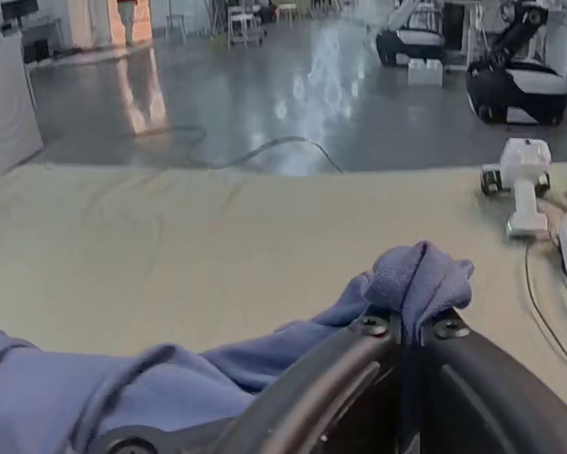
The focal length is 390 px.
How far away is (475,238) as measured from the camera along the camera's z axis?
70.5cm

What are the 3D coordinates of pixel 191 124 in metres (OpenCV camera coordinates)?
(-0.699, -0.705, 2.807)

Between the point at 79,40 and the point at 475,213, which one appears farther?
the point at 79,40

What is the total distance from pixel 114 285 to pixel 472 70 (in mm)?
2508

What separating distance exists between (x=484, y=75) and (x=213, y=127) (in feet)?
6.221

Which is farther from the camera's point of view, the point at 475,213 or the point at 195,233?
the point at 195,233

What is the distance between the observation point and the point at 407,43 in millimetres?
3266

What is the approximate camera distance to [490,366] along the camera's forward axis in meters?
0.075

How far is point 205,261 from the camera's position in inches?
30.68

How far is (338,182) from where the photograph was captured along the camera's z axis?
962 millimetres

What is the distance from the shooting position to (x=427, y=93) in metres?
2.827

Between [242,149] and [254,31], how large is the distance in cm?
380.3

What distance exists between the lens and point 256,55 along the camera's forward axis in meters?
4.553

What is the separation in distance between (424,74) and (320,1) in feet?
11.948

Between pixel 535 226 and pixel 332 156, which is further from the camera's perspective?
pixel 332 156

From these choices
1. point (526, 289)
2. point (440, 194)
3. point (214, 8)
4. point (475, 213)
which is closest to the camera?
point (526, 289)

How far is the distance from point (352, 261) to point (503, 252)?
289 millimetres

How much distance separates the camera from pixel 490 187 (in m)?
0.790

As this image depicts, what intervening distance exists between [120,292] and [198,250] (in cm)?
18.2

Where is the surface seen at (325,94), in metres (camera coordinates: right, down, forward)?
(0.315, -1.074, 3.044)

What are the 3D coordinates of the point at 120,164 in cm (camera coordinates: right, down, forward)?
(-104.4, -33.4, 236.9)

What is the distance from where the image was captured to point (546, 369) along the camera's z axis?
44.8 centimetres

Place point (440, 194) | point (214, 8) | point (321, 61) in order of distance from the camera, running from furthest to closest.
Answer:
point (214, 8)
point (321, 61)
point (440, 194)
